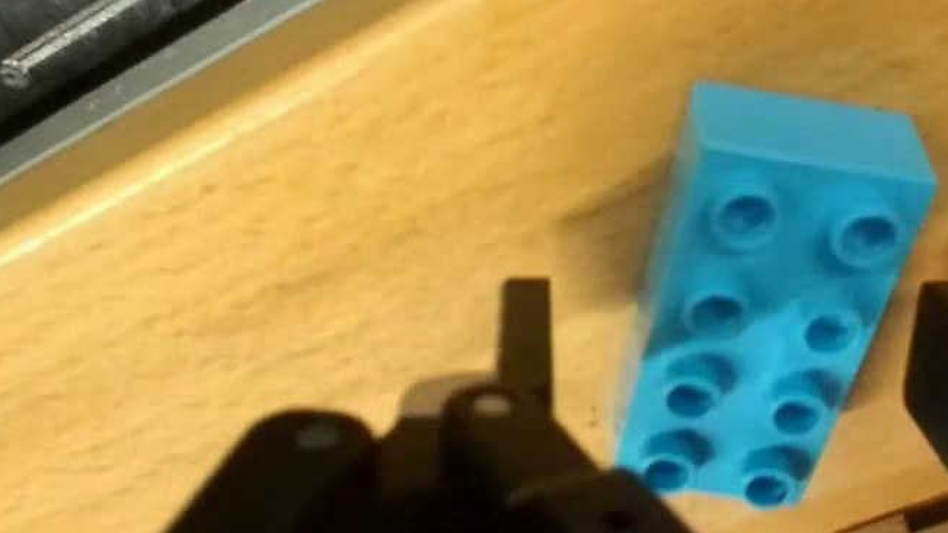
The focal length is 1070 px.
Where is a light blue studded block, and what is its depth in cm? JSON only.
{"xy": [778, 306], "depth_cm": 15.9}
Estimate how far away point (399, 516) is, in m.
0.12
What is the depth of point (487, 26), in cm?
15.4
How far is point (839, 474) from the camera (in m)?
0.21
